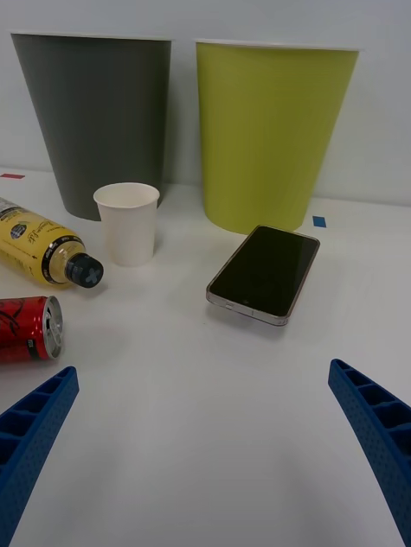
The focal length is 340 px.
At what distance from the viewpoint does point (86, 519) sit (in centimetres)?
19.3

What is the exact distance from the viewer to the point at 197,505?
201 millimetres

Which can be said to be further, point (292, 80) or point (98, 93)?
point (98, 93)

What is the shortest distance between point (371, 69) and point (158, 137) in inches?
12.74

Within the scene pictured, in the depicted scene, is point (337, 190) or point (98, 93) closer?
point (98, 93)

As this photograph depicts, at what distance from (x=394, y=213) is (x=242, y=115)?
1.133 ft

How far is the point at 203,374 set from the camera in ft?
0.924

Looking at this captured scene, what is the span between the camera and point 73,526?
190 millimetres

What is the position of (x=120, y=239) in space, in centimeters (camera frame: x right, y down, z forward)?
(-9.5, -3.8, 38.0)

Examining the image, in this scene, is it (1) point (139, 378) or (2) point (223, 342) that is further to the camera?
(2) point (223, 342)

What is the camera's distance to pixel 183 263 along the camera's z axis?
16.50 inches

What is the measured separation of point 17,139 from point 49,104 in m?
0.292

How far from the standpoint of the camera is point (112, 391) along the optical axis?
26.4 cm

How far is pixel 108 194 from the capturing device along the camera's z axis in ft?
1.305

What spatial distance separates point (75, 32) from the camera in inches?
20.67

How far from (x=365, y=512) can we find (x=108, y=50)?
1.544 feet

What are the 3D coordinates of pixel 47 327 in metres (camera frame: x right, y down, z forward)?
(-0.127, 0.043, 0.269)

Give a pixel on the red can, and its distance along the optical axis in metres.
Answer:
(22, 327), 0.256 metres
